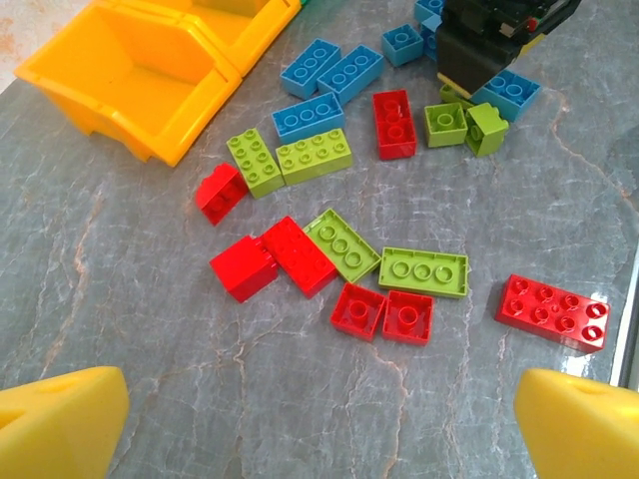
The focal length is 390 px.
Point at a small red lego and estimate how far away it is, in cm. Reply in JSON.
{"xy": [221, 192], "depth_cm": 34.2}
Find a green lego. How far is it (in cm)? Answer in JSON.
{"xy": [351, 254], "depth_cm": 31.6}
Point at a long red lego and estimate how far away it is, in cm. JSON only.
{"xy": [562, 316], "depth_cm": 26.0}
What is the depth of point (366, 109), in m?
0.392
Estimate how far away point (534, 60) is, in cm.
38.7
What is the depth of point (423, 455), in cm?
25.6
